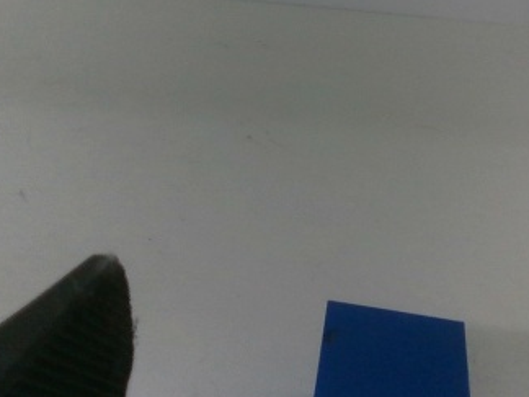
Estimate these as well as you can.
Is the gripper's aim off the blue cube at (392,350) by no more than 5cm? True or false?
False
What's the approach distance from the fingertips to the blue cube at (392,350)? Reply in plain English.
The blue cube at (392,350): 10.8cm.
